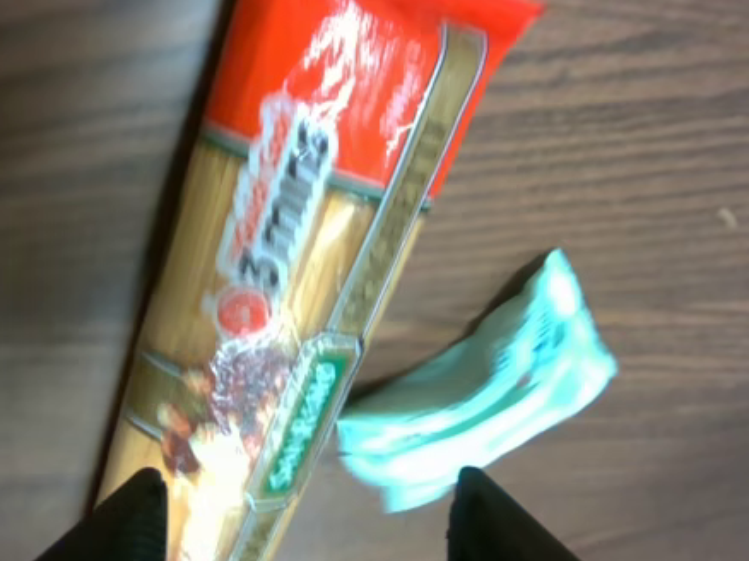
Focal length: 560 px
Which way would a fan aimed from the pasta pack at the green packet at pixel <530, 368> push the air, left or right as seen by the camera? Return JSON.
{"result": "right"}
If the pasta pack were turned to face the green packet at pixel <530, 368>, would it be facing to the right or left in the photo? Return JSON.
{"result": "right"}
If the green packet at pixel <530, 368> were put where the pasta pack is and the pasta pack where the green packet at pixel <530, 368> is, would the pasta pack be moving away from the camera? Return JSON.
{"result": "yes"}
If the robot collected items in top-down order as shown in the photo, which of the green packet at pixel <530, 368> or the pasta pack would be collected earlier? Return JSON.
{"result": "the pasta pack"}
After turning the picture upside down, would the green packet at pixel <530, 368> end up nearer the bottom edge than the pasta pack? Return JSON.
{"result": "no"}
